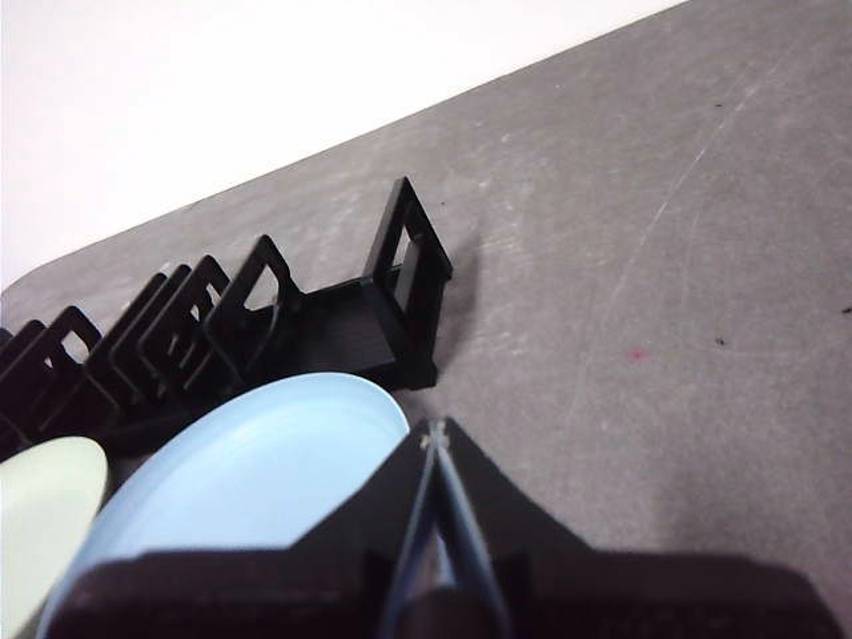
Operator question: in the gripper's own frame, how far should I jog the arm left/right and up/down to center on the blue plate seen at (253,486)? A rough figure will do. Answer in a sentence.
Aligning the claw with the blue plate seen at (253,486) in the tool frame takes 10 cm to the left and 13 cm down.

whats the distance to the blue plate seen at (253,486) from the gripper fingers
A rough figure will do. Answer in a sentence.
The blue plate seen at (253,486) sits 23 cm from the gripper's fingertips.

